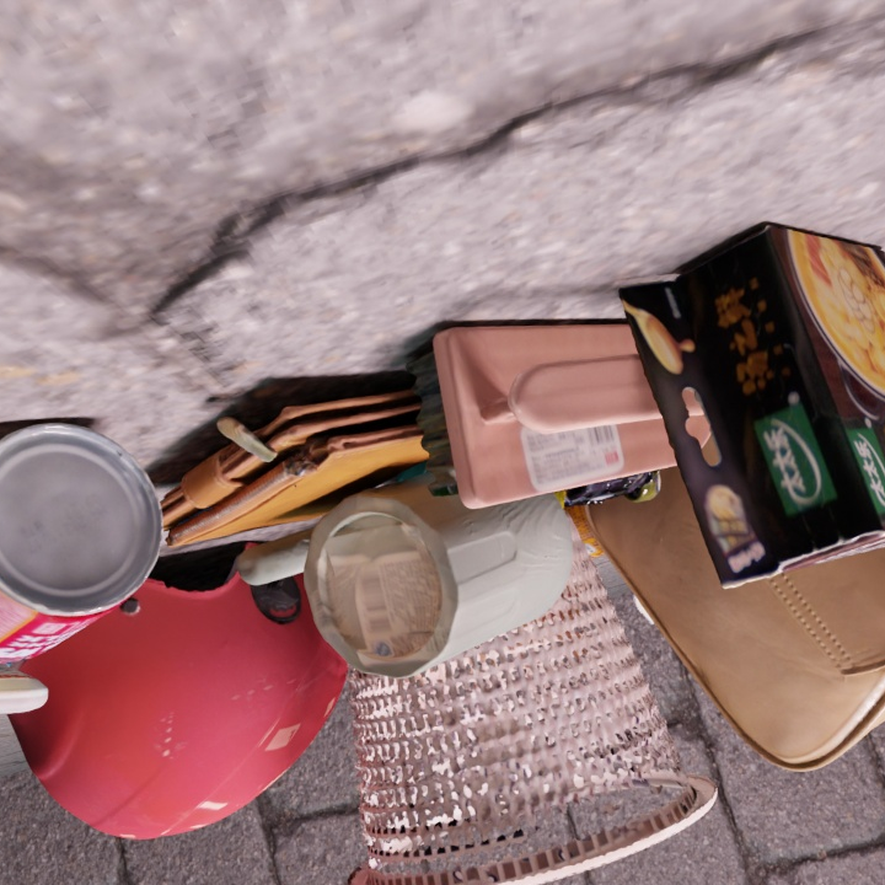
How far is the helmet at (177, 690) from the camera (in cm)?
71.6
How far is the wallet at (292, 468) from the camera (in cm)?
46.3
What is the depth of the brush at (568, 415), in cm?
43.1
